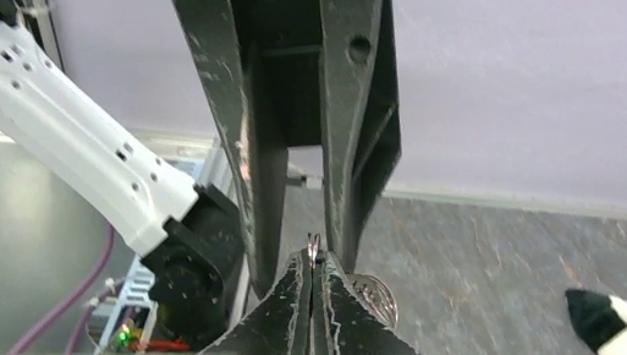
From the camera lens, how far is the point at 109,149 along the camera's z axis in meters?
0.402

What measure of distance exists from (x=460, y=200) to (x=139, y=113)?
45.7 centimetres

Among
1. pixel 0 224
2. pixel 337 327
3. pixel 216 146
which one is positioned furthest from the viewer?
pixel 216 146

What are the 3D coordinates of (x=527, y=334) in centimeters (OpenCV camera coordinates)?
(22.4, 16.4, 54.1)

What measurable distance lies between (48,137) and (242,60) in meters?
0.266

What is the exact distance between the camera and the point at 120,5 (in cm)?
65.1

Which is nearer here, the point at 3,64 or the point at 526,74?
the point at 3,64

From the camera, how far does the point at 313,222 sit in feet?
2.135

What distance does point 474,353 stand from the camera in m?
0.518

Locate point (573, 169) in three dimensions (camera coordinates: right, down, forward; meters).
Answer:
(0.375, -0.011, 0.755)

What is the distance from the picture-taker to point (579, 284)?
1.977 ft

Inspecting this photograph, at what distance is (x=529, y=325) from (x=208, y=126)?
0.484 m

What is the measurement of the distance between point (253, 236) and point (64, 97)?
0.939 ft

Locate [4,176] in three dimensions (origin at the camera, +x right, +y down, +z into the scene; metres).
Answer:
(-0.386, 0.000, 0.661)

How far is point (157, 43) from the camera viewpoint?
0.676 metres

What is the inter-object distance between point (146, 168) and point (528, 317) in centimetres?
42.1

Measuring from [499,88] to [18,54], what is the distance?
545mm

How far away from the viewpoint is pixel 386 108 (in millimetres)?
207

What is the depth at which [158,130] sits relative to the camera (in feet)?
2.492

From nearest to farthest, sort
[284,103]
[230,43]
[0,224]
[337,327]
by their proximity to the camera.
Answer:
[337,327] < [230,43] < [284,103] < [0,224]

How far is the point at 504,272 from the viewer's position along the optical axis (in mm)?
607

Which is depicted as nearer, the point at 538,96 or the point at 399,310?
the point at 399,310

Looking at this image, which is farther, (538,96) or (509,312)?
(538,96)
